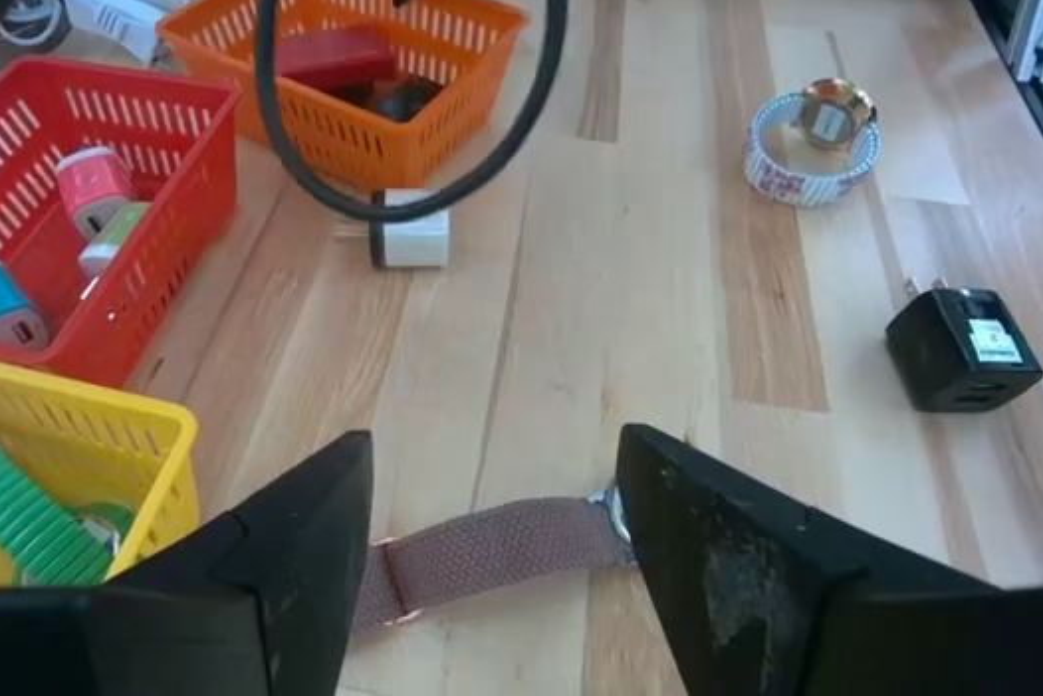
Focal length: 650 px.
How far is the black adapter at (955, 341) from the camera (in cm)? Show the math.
True span ~ 5.0 cm
Opposite edges: (930, 291), (989, 409)
Span in the image = sqrt((989 - 930)**2 + (409 - 291)**2) = 132 px
Depth = focal length * true span / span in the image = 650 * 5.0 / 132 = 24.6 cm
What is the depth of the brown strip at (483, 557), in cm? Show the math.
True span ~ 2.4 cm
Opposite edges: (472, 512), (492, 589)
Span in the image = sqrt((492 - 472)**2 + (589 - 512)**2) = 80 px
Depth = focal length * true span / span in the image = 650 * 2.4 / 80 = 19.5 cm
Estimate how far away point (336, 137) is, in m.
0.293
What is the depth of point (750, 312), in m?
0.280
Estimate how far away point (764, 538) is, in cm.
6.8
